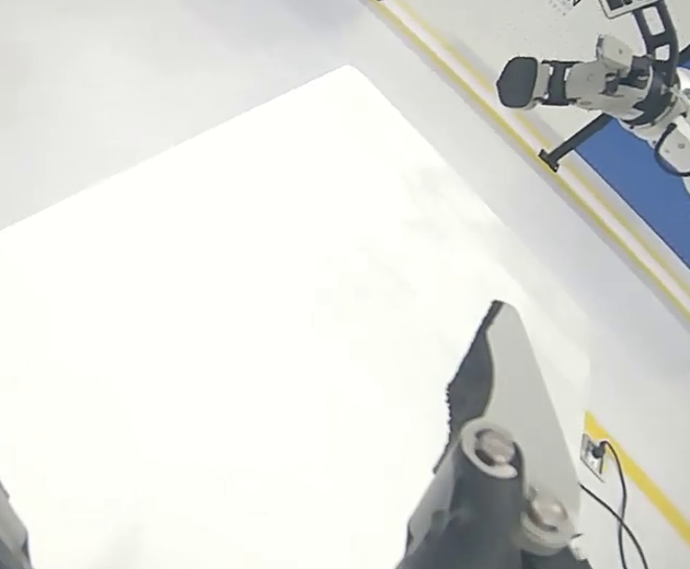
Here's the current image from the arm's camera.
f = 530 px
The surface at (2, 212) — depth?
The surface at (2, 212) is at a depth of 98.3 centimeters.
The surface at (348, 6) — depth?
The surface at (348, 6) is at a depth of 287.9 centimeters.
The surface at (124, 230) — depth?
The surface at (124, 230) is at a depth of 42.1 centimeters.
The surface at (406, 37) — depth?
The surface at (406, 37) is at a depth of 313.5 centimeters.
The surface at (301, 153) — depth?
The surface at (301, 153) is at a depth of 66.2 centimeters.
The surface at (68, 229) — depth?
The surface at (68, 229) is at a depth of 38.2 centimeters.
